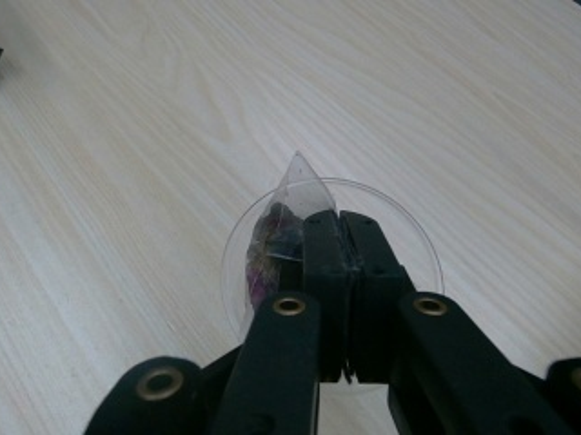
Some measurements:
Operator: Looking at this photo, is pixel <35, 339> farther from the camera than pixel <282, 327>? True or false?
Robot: true
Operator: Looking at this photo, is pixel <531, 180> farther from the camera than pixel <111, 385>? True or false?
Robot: true
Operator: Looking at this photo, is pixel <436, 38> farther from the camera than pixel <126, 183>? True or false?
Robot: true
